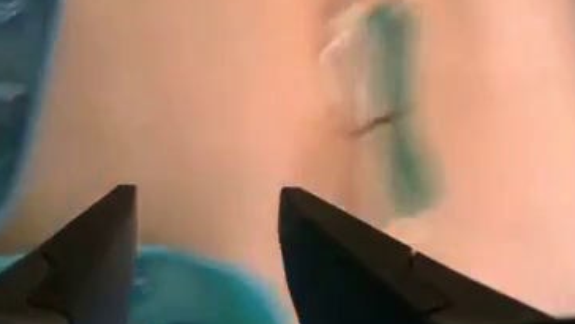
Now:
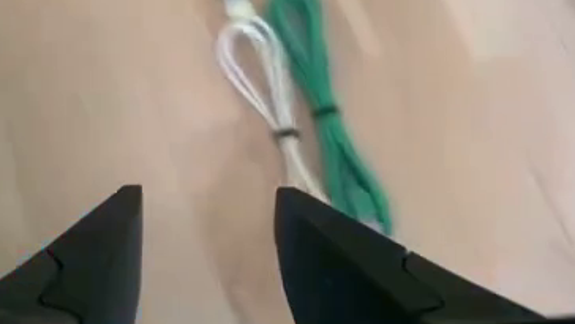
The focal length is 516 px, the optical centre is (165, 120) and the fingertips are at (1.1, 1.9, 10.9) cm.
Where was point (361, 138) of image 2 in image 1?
[430, 134]
